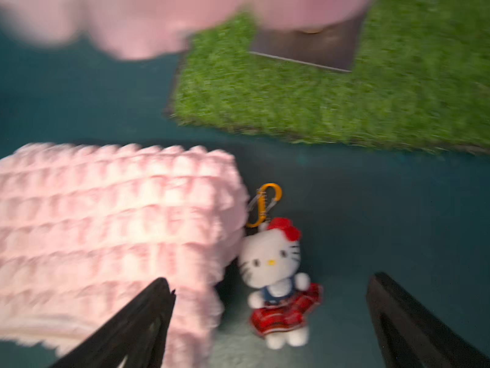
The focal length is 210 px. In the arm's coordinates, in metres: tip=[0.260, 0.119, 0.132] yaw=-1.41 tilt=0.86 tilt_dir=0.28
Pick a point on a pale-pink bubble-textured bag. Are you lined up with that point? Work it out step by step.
Pale-pink bubble-textured bag: pixel (96, 229)
Spot straight below the gripper: (278, 281)
Offset right in the picture ≈ -0.157 m
Offset up in the picture ≈ 0.038 m
Picture right, in the arm's axes = (cos(yaw), sin(yaw)) = (cos(-1.41), sin(-1.41)) = (0.160, -0.987)
Picture up, in the arm's axes = (-sin(yaw), cos(yaw)) = (0.987, 0.160)
Move = offset right × picture right + offset up × picture up = -0.157 × (0.160, -0.987) + 0.038 × (0.987, 0.160) = (0.012, 0.161) m
New position = tip + move = (0.260, 0.119) + (0.012, 0.161) = (0.272, 0.280) m
Length of the move = √(0.012² + 0.161²) = 0.161 m
Lined up (within 0.02 m)? 0.161 ≥ 0.02, so no
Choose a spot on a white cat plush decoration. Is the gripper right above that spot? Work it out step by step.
White cat plush decoration: pixel (272, 264)
Spot straight below the gripper: (278, 281)
Offset right in the picture ≈ -0.006 m
Offset up in the picture ≈ 0.012 m
Picture right, in the arm's axes = (cos(yaw), sin(yaw)) = (cos(-1.41), sin(-1.41)) = (0.160, -0.987)
Picture up, in the arm's axes = (-sin(yaw), cos(yaw)) = (0.987, 0.160)
Move = offset right × picture right + offset up × picture up = -0.006 × (0.160, -0.987) + 0.012 × (0.987, 0.160) = (0.011, 0.008) m
New position = tip + move = (0.260, 0.119) + (0.011, 0.008) = (0.271, 0.127) m
Length of the move = √(0.011² + 0.008²) = 0.014 m
Lined up (within 0.02 m)? 0.014 < 0.02, so yes
